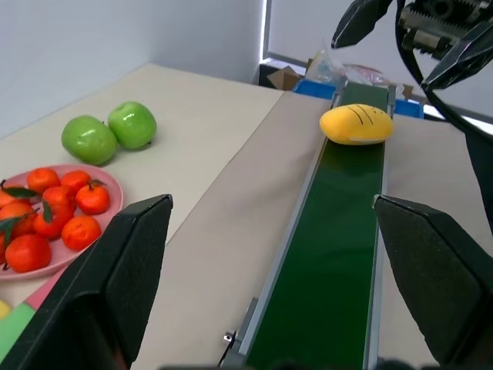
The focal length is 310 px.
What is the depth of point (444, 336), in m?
0.068
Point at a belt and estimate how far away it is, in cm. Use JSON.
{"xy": [331, 263], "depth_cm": 26.9}
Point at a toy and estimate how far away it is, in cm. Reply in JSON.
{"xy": [356, 124], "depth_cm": 39.7}
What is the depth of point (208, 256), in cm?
35.7
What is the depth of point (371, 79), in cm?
120.1
